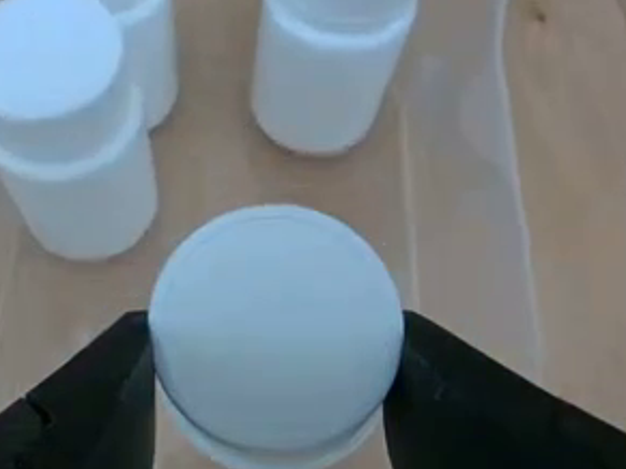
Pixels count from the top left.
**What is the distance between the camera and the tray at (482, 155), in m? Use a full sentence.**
Looking through the camera, the tray at (482, 155) is about 0.238 m away.

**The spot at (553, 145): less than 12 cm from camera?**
No.

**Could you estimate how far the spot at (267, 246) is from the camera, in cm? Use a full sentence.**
Measured from the camera, the spot at (267, 246) is 9.8 cm away.

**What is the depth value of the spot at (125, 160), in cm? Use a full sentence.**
In this image, the depth of the spot at (125, 160) is roughly 16.2 cm.

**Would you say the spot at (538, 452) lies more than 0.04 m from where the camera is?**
Yes.

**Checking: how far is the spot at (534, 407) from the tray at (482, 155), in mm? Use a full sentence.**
Measured in 3D, the distance from the spot at (534, 407) to the tray at (482, 155) is 169 mm.

